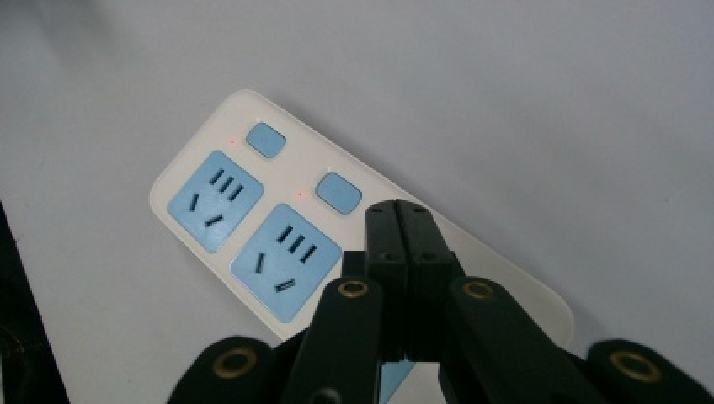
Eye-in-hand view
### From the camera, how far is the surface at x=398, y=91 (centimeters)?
That's 18.1 cm.

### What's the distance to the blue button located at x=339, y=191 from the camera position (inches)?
Somewhere near 5.6 in.

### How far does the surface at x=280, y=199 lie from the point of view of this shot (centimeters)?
14.6 cm, roughly.

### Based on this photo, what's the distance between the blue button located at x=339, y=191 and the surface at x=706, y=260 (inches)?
Approximately 5.4 in.

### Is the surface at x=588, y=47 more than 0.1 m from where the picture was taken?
Yes.

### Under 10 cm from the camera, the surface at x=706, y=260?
No.

